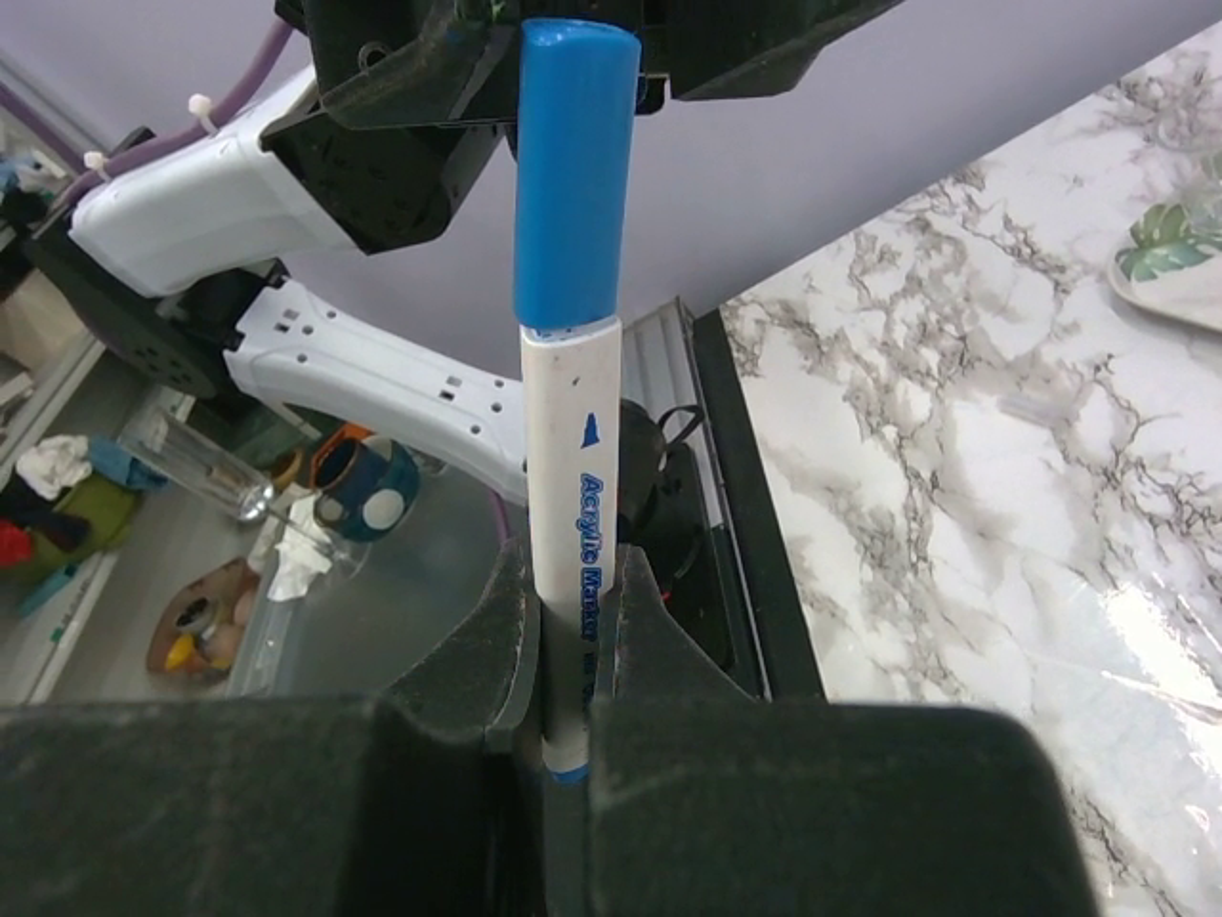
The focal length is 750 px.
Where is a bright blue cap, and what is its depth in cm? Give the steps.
Pixel: (579, 65)
Endpoints: (517, 173), (626, 178)
Size in pixels = √((626 - 517)² + (178 - 173)²) = 109 px
Physical size ≈ 1.1 cm
Depth = focal length × physical size / size in pixels = 750 × 1.1 / 109 = 7.6 cm
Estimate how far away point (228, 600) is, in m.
2.294
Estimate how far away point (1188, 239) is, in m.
0.445
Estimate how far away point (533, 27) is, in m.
0.069
